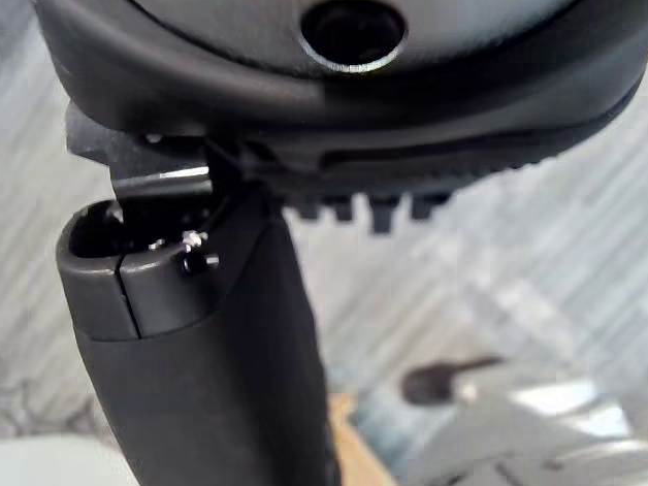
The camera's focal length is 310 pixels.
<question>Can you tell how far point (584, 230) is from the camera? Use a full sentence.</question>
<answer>Point (584, 230) lies at roughly 52.2 cm from the camera.</answer>
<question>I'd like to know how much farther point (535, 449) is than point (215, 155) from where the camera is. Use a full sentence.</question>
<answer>The distance from the camera to point (535, 449) minus the distance to point (215, 155) comes out to 12.8 cm.</answer>
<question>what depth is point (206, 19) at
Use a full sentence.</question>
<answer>The camera is separated from point (206, 19) by 4.3 cm.</answer>
